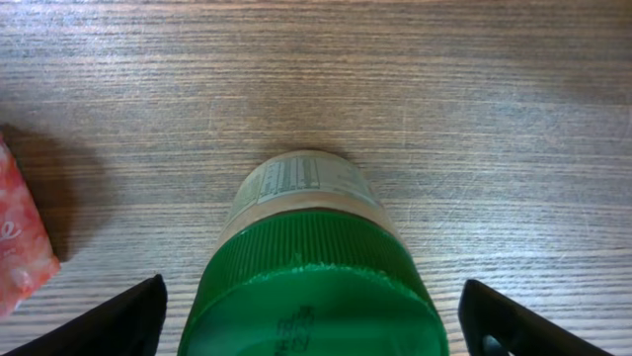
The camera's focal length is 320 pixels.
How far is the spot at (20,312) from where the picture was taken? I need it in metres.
approx. 0.168 metres

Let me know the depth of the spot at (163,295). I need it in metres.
approx. 0.095 metres

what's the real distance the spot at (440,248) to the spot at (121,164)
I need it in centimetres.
approx. 15.9 centimetres

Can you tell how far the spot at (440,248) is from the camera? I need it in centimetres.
approx. 16.5 centimetres

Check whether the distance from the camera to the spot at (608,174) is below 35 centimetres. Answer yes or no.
yes

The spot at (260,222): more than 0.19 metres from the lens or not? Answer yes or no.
no

